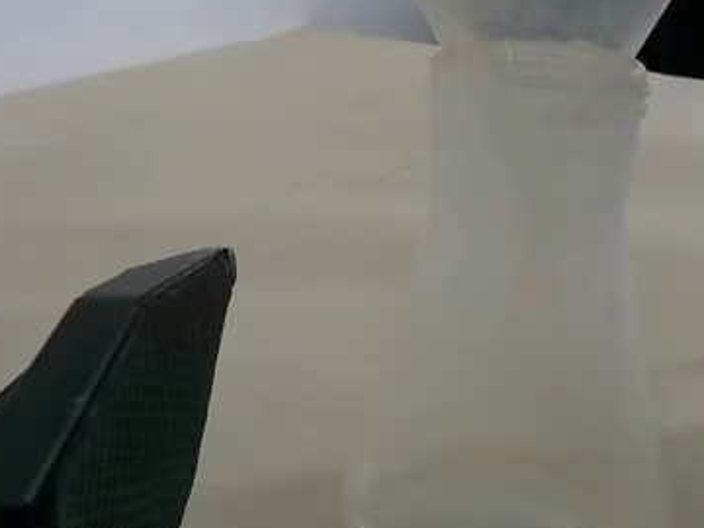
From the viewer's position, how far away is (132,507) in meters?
0.07

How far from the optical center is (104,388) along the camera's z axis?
0.223ft

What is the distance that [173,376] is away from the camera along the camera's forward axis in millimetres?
82

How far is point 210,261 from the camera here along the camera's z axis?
9.7cm

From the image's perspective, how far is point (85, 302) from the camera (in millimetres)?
78

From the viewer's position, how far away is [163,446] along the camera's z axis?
8.0 centimetres

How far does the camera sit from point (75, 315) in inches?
3.00

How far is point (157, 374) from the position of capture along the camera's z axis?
7.8 centimetres
